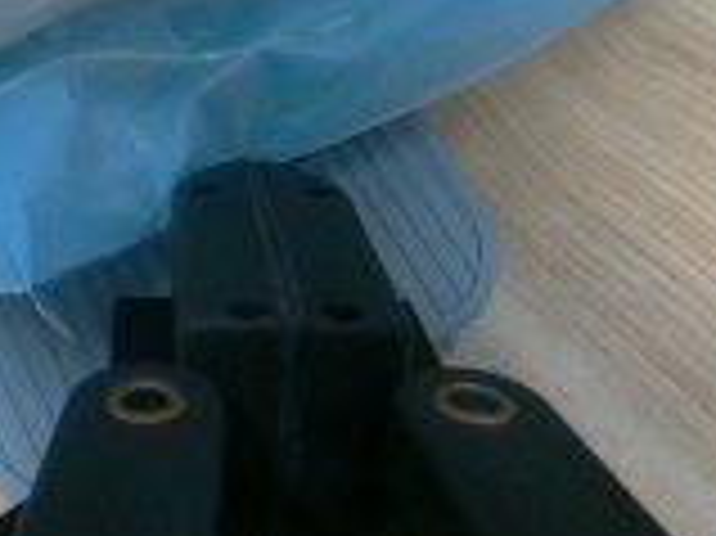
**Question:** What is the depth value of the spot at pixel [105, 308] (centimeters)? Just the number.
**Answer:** 10.7

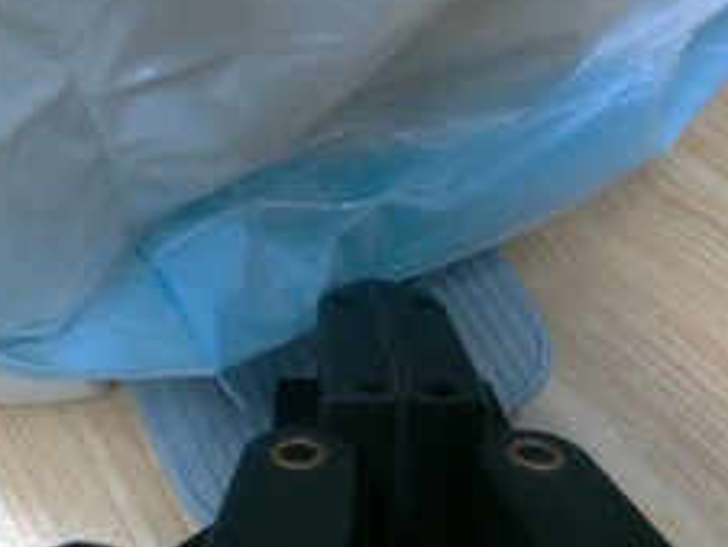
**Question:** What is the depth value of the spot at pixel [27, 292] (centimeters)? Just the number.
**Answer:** 6.0

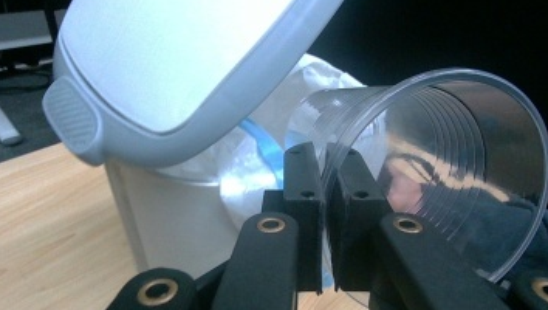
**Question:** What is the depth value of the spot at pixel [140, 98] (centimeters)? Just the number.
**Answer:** 16.1

